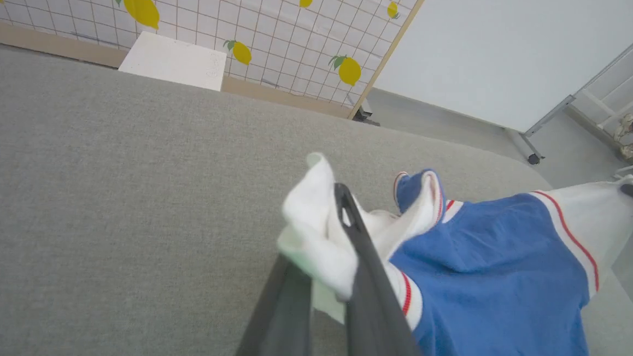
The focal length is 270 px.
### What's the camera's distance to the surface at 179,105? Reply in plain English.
Approximately 11.8 inches.

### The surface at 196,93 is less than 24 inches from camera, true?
yes

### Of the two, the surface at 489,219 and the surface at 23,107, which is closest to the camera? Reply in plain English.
The surface at 23,107 is closest.

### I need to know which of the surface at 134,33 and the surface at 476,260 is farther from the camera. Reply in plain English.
I think the surface at 134,33.

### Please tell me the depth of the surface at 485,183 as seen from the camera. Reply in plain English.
The depth is 17.7 inches.

